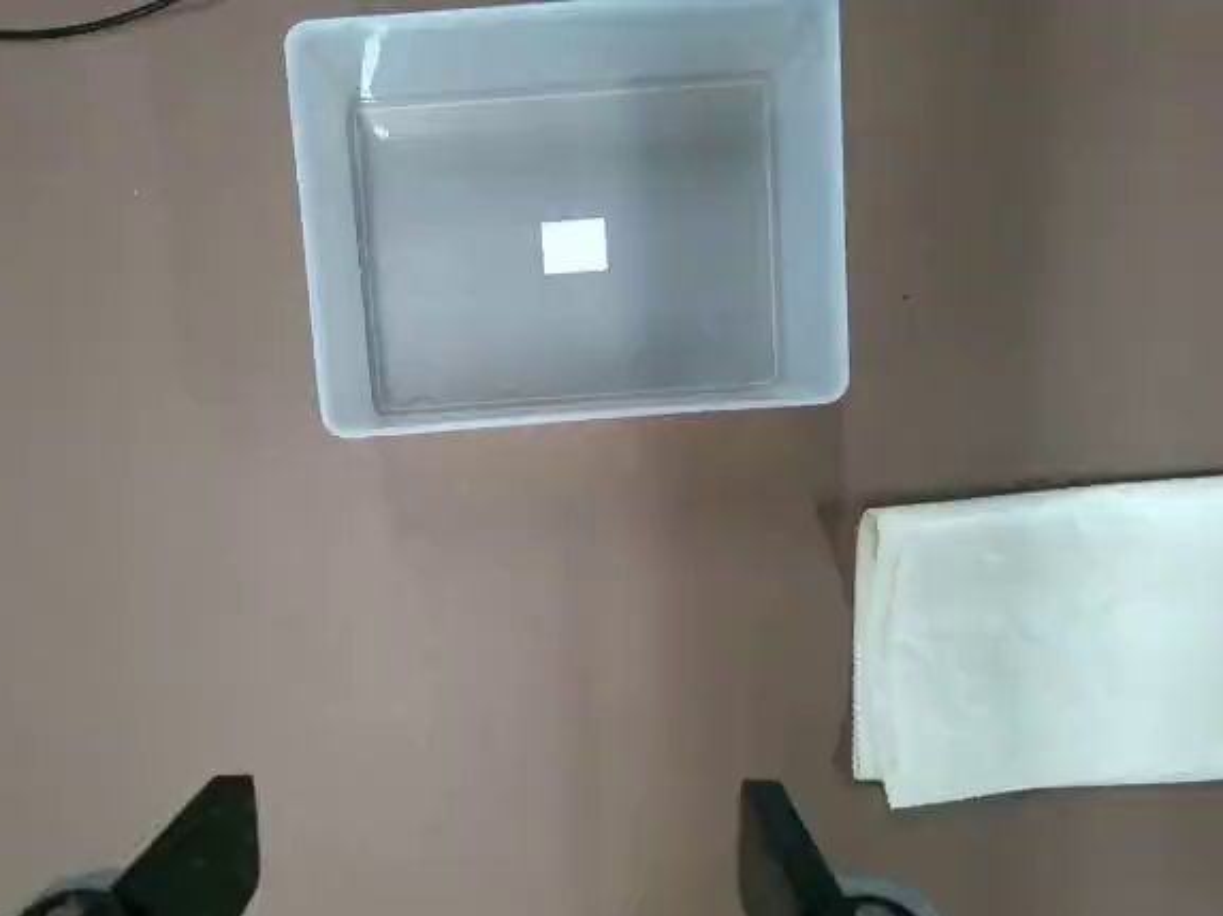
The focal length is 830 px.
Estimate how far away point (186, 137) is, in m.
0.579
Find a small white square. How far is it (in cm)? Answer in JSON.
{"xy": [577, 244], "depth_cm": 59.0}
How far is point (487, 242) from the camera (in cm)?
59.0
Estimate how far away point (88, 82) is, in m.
0.574
